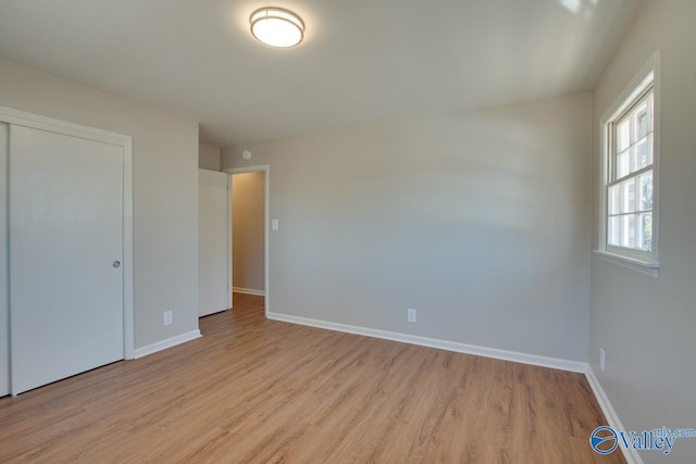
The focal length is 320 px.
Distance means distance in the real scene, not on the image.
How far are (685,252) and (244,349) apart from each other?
3.24m

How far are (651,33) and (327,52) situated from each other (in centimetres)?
170

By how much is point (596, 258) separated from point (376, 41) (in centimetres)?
228

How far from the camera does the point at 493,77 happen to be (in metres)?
2.44

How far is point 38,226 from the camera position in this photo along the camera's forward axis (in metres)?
2.38

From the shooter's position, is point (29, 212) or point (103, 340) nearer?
point (29, 212)

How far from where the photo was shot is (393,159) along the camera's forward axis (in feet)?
11.4

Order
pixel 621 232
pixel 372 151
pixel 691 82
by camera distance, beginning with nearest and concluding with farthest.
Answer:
1. pixel 691 82
2. pixel 621 232
3. pixel 372 151

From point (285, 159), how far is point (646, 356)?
3.74 meters

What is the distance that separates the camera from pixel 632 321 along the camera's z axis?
1.75 metres

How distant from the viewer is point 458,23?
1789 millimetres

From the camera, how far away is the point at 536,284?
2859mm

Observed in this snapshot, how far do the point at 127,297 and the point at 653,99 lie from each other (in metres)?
3.96

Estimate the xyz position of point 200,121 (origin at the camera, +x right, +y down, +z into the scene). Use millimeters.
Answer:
(-1593, -1199, 3480)

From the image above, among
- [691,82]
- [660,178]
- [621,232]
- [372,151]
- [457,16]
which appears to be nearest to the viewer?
[691,82]

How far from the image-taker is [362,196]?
12.0 ft

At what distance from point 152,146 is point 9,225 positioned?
1257 mm

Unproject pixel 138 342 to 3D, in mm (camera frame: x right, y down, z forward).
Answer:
(-1950, 1033, 2998)

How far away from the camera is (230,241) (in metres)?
4.66

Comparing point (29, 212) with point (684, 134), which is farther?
point (29, 212)

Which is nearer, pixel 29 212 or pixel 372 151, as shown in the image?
pixel 29 212

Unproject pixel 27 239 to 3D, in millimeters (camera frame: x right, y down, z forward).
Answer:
(-2311, 55, 2322)

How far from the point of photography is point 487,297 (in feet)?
10.0
